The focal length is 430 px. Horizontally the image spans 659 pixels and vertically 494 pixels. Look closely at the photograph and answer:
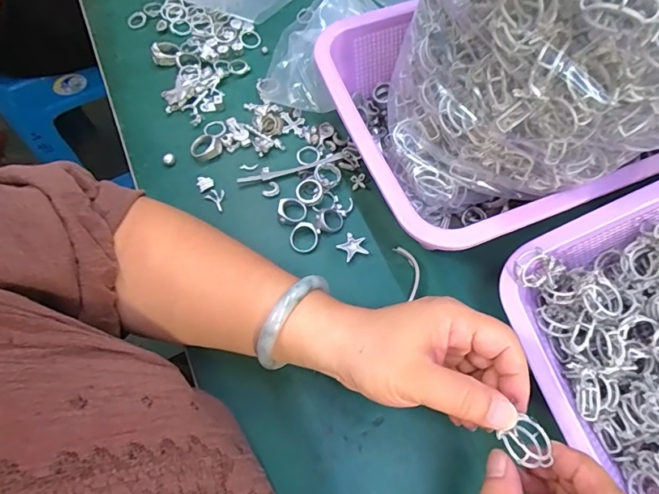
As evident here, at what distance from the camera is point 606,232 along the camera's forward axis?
0.923 ft

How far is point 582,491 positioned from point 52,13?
0.854 metres

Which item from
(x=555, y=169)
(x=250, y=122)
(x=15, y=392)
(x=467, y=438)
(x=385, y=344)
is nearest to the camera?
(x=15, y=392)

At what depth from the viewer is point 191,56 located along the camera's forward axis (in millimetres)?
444

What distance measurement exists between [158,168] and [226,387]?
8.18 inches

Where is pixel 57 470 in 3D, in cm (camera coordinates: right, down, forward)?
(-10.5, 8.6, 17.2)

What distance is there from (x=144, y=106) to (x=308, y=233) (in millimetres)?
213

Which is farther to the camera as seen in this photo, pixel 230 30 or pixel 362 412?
pixel 230 30

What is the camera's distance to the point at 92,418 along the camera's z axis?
0.193 metres

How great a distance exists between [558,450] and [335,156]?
283 mm

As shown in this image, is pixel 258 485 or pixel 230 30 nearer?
pixel 258 485

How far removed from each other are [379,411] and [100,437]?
182mm

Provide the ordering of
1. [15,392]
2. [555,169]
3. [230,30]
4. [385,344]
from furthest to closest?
[230,30], [555,169], [385,344], [15,392]

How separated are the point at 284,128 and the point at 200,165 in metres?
0.084

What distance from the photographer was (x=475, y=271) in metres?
0.350

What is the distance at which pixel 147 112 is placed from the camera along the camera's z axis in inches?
16.61

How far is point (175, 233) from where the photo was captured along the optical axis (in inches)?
11.49

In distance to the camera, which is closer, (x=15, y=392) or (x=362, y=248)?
(x=15, y=392)

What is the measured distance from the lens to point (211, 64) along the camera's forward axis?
0.443 m

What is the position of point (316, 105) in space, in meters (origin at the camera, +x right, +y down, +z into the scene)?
(-0.012, -0.134, 0.408)

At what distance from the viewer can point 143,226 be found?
11.29 inches

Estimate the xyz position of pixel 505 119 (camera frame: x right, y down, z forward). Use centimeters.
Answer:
(9.9, -7.2, 23.6)

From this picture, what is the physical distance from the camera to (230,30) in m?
0.459
